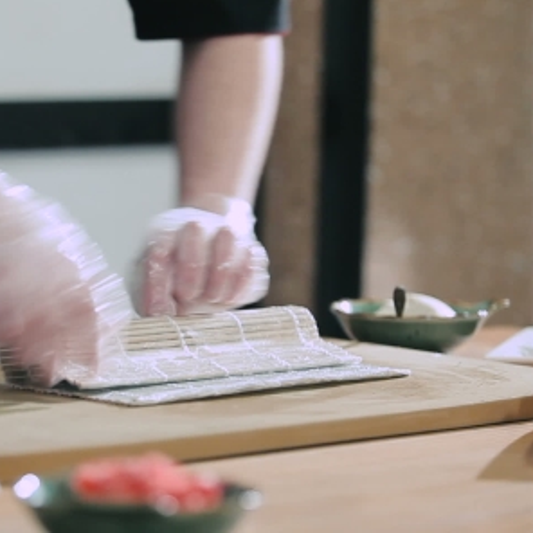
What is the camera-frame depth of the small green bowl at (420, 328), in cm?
206.3
